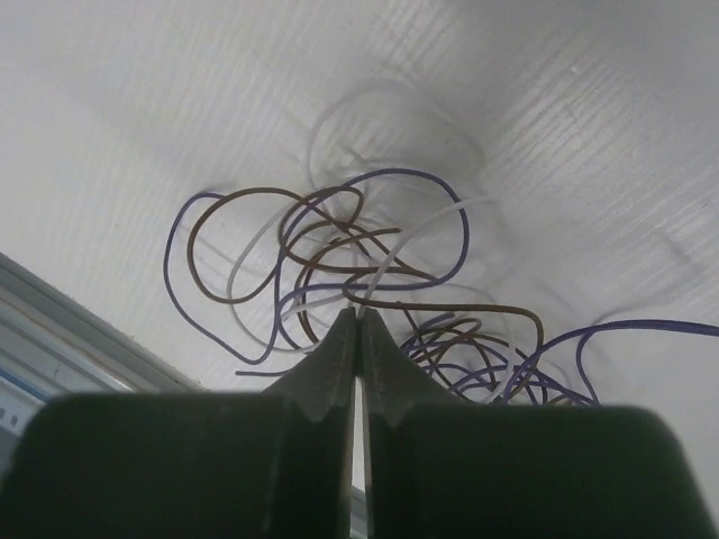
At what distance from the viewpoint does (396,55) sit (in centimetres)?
15.6

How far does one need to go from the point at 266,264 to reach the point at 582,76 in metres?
0.149

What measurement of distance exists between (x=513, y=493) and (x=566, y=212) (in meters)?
0.163

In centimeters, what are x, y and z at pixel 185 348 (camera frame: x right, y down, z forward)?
(-10.1, 4.6, 25.0)

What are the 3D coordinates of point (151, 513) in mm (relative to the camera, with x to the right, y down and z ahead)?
(-14, 17, 29)

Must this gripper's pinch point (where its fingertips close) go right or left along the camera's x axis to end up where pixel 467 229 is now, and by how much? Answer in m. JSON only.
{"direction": "right", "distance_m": 0.045}

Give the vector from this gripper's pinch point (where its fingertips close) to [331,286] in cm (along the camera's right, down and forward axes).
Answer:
(-1.3, -0.9, 5.6)

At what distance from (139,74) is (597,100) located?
0.173 meters

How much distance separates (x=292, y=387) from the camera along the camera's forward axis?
0.275 ft

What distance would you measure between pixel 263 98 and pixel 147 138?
0.188 ft

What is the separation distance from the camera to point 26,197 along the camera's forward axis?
0.216 meters

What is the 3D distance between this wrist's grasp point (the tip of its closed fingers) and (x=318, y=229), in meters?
0.061

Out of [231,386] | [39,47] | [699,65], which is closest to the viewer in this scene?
[699,65]

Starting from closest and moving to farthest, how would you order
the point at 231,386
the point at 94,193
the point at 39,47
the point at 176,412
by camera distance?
the point at 176,412 → the point at 39,47 → the point at 94,193 → the point at 231,386

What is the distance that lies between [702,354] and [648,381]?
0.025m

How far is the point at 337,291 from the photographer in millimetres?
209

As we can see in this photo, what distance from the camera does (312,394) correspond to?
0.265 ft

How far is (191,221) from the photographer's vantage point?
206 mm

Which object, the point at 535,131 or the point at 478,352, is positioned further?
the point at 478,352

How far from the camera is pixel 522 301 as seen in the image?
19.5cm

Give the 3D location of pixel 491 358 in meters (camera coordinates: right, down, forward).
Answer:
(0.061, 0.043, 0.208)

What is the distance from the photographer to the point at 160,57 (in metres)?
0.170

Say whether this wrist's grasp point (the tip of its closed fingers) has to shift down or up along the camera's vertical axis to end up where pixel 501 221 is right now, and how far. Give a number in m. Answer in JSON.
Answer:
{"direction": "up", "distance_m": 0.036}

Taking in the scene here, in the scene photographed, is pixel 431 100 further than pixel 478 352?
No

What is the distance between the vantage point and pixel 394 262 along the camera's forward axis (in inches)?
7.70
